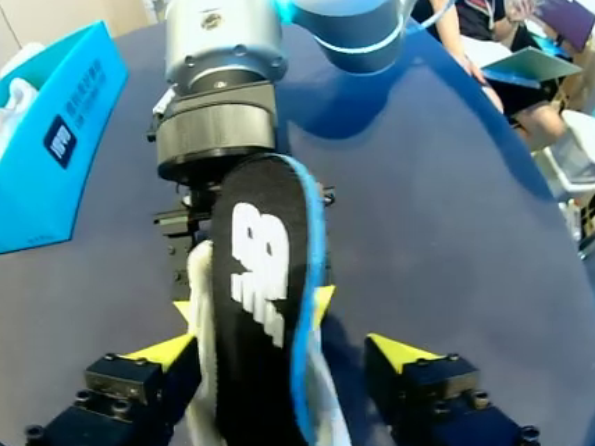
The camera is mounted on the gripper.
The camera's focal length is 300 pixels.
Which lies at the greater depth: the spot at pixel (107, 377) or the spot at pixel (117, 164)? That's the spot at pixel (117, 164).
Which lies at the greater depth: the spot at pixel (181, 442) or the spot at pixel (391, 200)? That's the spot at pixel (391, 200).
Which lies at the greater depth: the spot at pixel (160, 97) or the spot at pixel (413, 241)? That's the spot at pixel (160, 97).
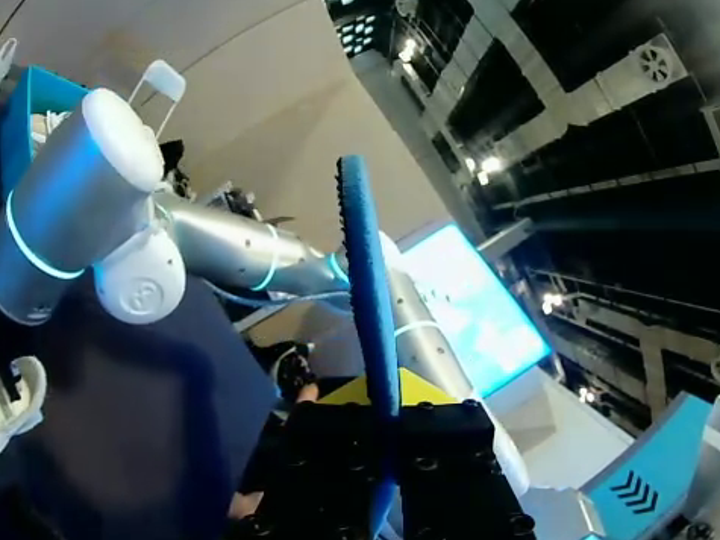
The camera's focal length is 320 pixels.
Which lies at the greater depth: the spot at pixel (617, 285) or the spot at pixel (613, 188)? That's the spot at pixel (617, 285).
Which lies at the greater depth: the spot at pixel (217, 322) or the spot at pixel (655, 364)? That's the spot at pixel (655, 364).
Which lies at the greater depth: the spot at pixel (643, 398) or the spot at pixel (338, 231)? That's the spot at pixel (643, 398).
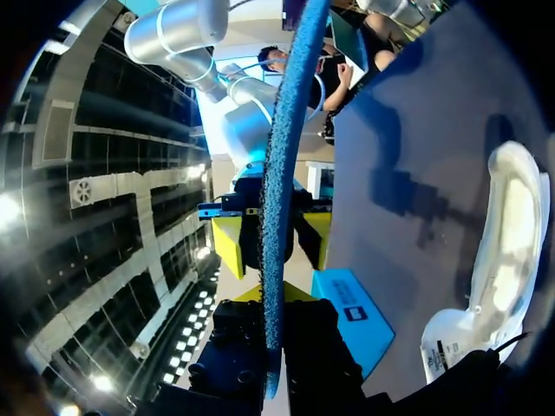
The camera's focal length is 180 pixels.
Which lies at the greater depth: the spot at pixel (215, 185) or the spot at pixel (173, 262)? That's the spot at pixel (173, 262).
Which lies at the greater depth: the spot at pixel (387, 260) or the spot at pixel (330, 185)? That's the spot at pixel (330, 185).
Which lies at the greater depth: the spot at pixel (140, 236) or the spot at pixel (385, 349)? That's the spot at pixel (140, 236).
